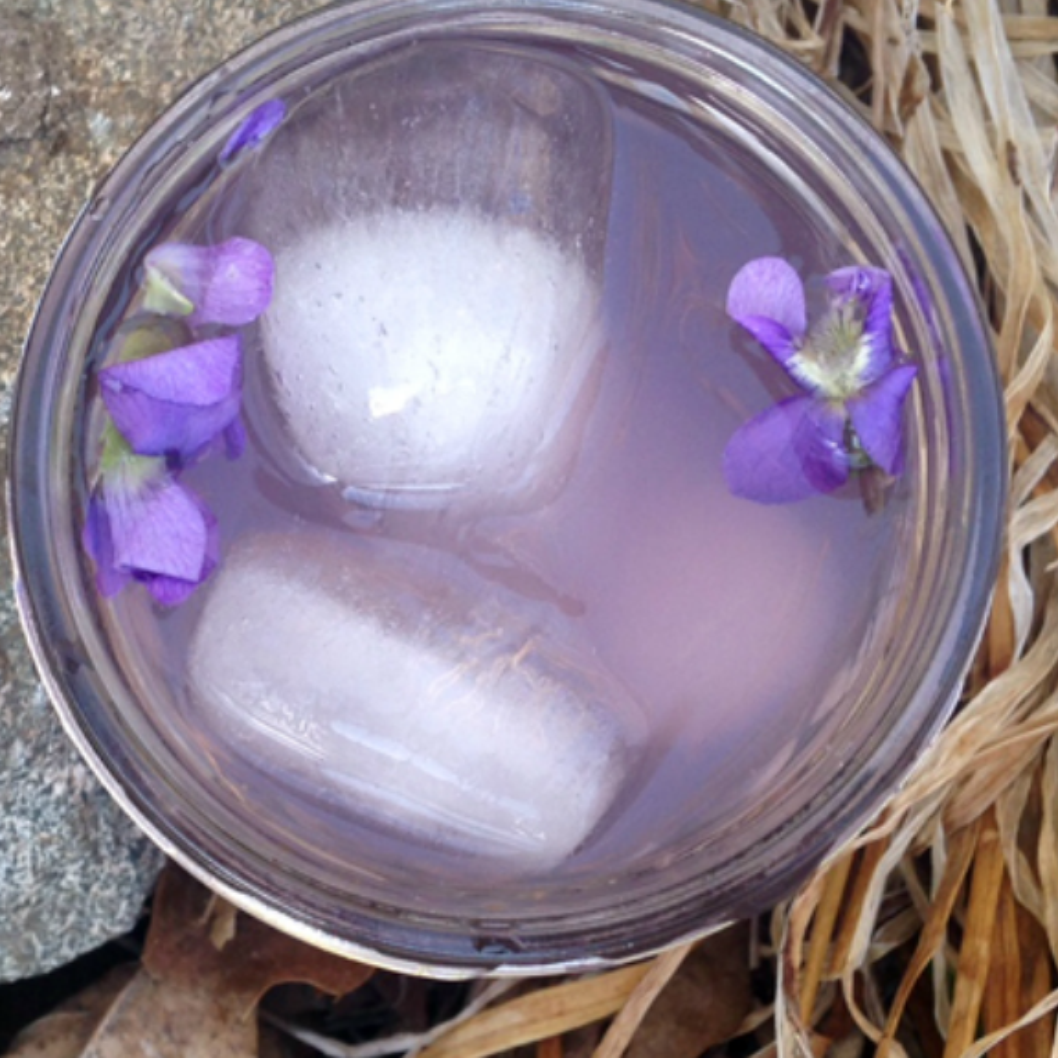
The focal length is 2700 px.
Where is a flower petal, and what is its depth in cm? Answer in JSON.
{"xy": [175, 395], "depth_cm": 22.3}
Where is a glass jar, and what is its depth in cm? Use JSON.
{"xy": [842, 724], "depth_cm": 23.0}
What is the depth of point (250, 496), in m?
0.227
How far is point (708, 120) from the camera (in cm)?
23.7
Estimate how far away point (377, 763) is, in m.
0.228
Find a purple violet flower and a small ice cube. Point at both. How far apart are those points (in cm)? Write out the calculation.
Purple violet flower: pixel (825, 381), depth ≈ 22.7 cm
Small ice cube: pixel (410, 698), depth ≈ 22.7 cm
Offset in the image plane ≈ 4.4 cm
Depth offset = 22.7 − 22.7 = 0.0 cm
Straight-line distance = √(offset in the image plane² + depth offset²) = √(4.4² + 0.0²) = 4.4 cm
